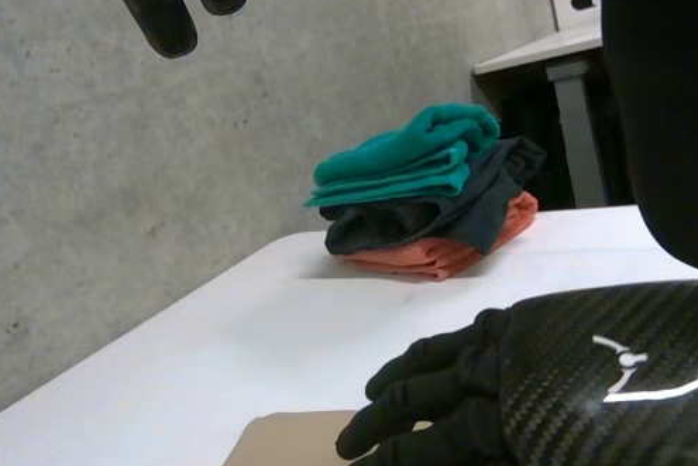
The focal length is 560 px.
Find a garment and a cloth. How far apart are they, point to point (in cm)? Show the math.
Garment: pixel (432, 147), depth ≈ 58.8 cm
Cloth: pixel (468, 218), depth ≈ 58.0 cm
Difference across the image ≈ 8.3 cm
Depth difference = 58.8 - 58.0 = 0.8 cm
Distance = √(difference across the image² + depth difference²) = √(8.3² + 0.8²) = 8.3 cm
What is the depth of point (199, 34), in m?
0.88
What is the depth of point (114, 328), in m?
0.71
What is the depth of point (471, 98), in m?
1.75
